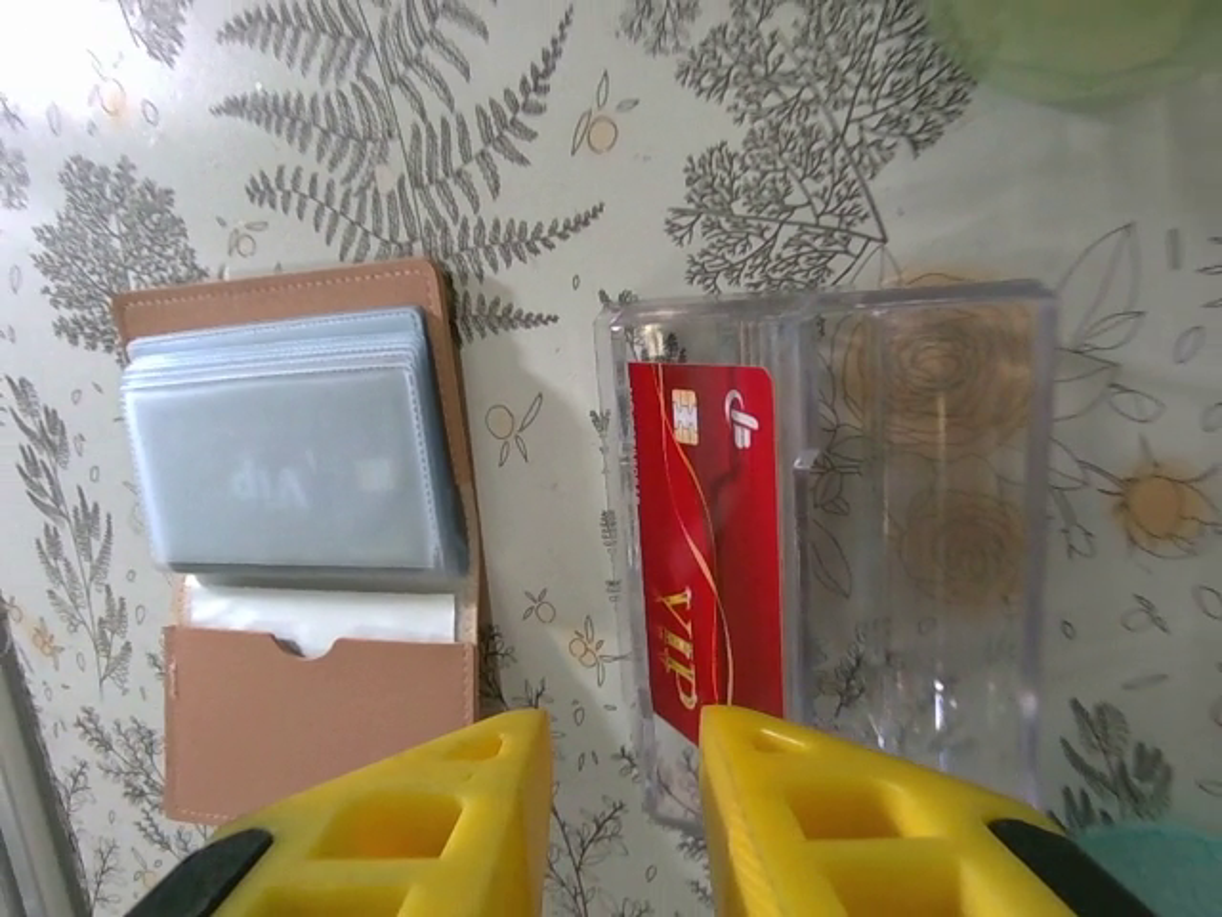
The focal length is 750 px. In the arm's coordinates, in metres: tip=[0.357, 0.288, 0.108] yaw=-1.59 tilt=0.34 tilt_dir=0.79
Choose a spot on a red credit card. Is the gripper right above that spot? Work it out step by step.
Red credit card: pixel (707, 547)
Spot straight below the gripper: (697, 573)
Gap right in the picture ~ 0.003 m
Gap up in the picture ~ 0.006 m
Picture right, in the arm's axes = (cos(yaw), sin(yaw)) = (cos(-1.59), sin(-1.59)) = (-0.019, -1.000)
Picture up, in the arm's axes = (-sin(yaw), cos(yaw)) = (1.000, -0.019)
Move = gap right * picture right + gap up * picture up = 0.003 * (-0.019, -1.000) + 0.006 * (1.000, -0.019) = (0.006, -0.003) m
New position = tip + move = (0.357, 0.288) + (0.006, -0.003) = (0.363, 0.285) m
Distance to move = sqrt(0.006**2 + (-0.003)**2) = 0.007 m
Lined up (within 0.02 m)? 0.007 < 0.02, so yes
